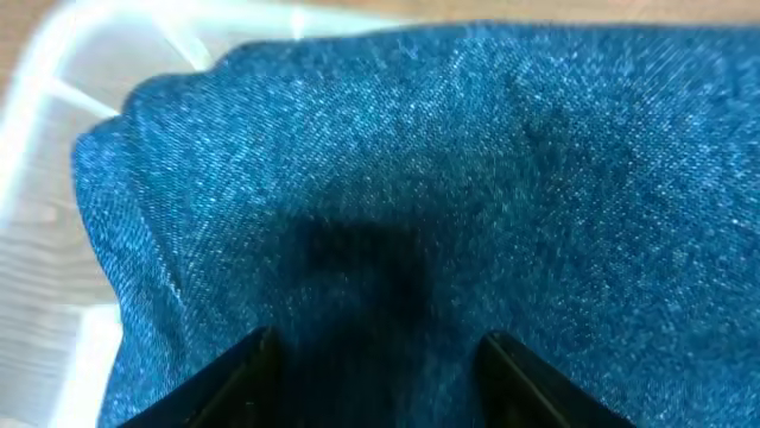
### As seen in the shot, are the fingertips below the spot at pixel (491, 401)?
no

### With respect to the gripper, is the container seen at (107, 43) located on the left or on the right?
left

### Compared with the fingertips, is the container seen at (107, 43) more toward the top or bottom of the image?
top

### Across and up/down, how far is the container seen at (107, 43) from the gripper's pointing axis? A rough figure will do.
left 8 in, up 3 in

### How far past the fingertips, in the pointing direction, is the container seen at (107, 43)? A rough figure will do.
9 in

